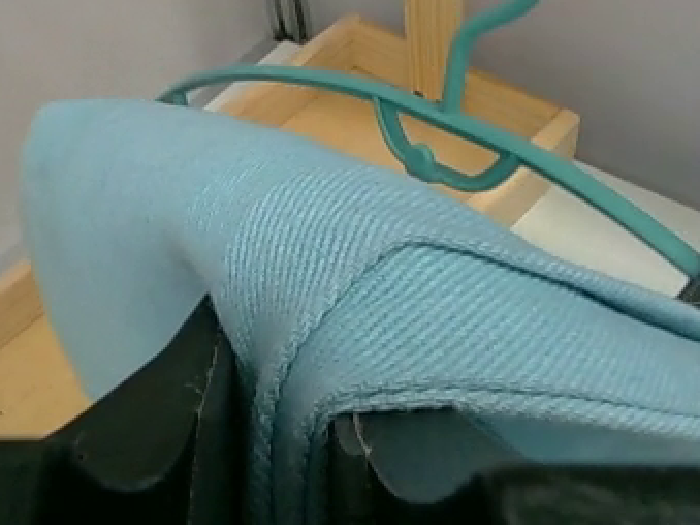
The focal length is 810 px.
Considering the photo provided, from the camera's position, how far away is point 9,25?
0.579 m

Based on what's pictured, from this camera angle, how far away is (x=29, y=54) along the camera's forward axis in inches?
23.85

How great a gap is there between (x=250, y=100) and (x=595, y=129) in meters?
0.283

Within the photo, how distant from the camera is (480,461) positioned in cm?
3.5

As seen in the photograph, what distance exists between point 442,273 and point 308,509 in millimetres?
35

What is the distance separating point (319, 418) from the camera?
3.64 inches

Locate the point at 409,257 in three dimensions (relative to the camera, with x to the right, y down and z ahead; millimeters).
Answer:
(8, -1, 111)

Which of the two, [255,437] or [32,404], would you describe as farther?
[32,404]

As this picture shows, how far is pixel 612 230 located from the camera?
61.7cm

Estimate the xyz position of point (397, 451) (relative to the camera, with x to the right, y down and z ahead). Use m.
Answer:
(0.004, 0.017, 0.076)

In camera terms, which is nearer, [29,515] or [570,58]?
[29,515]

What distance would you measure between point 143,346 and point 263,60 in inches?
26.06

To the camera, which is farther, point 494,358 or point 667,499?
point 494,358

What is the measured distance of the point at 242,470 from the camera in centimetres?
10.5

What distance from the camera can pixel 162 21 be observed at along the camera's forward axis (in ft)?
2.295

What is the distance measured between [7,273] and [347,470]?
1.882ft

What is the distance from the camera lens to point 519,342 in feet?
0.344

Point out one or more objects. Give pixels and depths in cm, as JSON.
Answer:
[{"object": "trousers", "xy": [467, 300], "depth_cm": 10.7}]
